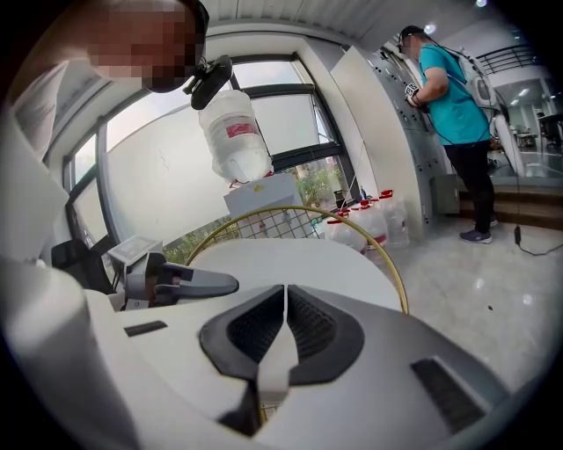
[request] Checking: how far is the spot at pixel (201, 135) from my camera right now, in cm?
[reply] ~99.1 centimeters
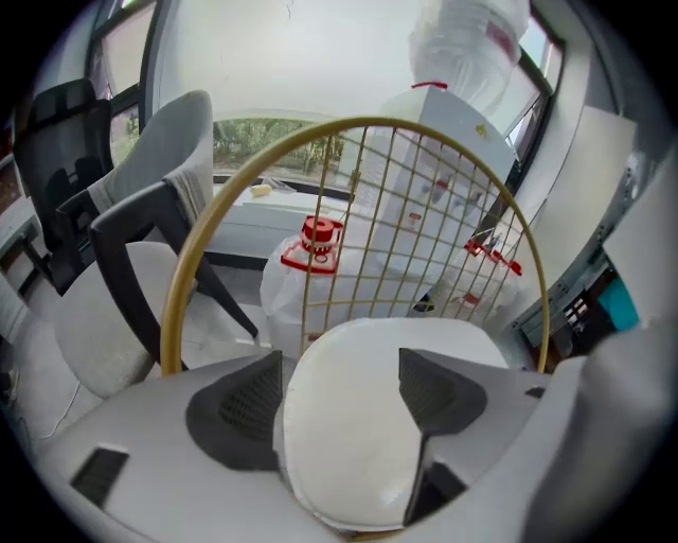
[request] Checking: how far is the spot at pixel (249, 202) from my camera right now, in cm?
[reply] ~61.6 centimeters
